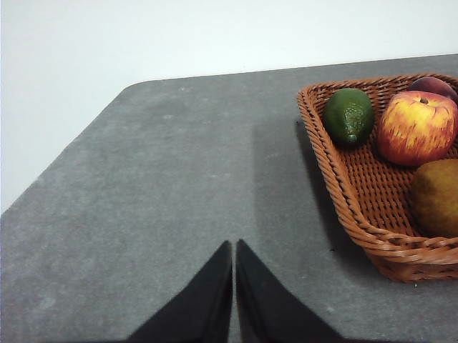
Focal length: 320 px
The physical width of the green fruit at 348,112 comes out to 0.053 m.
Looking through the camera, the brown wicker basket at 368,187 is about 0.314 m away.
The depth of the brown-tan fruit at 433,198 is 0.241 m.
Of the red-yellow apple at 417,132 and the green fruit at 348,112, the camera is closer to the red-yellow apple.
